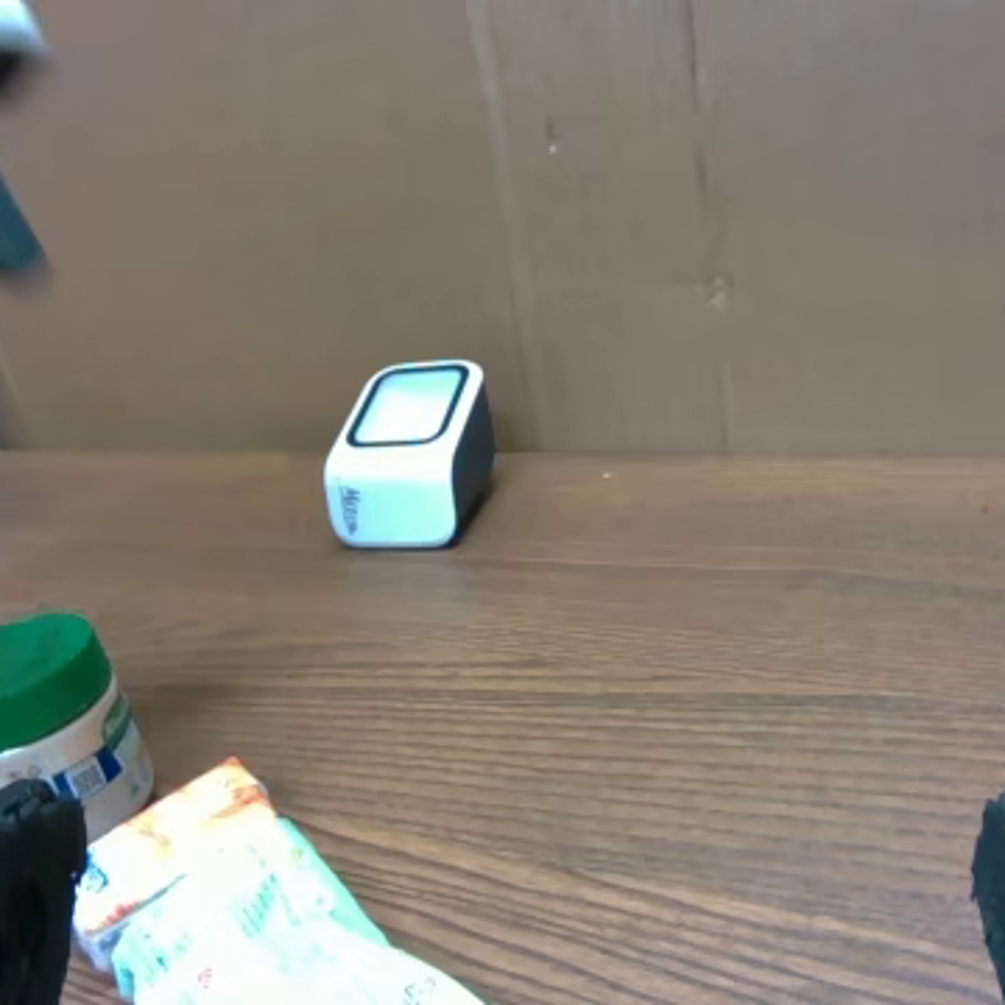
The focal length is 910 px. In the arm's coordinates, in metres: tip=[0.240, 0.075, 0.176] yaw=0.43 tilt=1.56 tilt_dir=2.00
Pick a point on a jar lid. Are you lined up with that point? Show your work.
Jar lid: pixel (18, 682)
Going straight down, the gripper lands: below the image
Error right in the image: about -0.221 m
Error up in the image: about 0.208 m
Image right, in the arm's axes = (cos(yaw), sin(yaw)) = (cos(0.43), sin(0.43)) = (0.909, 0.417)
Image up, in the arm's axes = (-sin(yaw), cos(yaw)) = (-0.417, 0.909)
Move = error right * image right + error up * image up = -0.221 * (0.909, 0.417) + 0.208 * (-0.417, 0.909) = (-0.288, 0.097) m
New position = tip + move = (0.240, 0.075) + (-0.288, 0.097) = (-0.048, 0.172) m
Length of the move = sqrt((-0.288)^2 + 0.097^2) = 0.304 m
Lined up (within 0.02 m)? 0.304 >= 0.02, so no
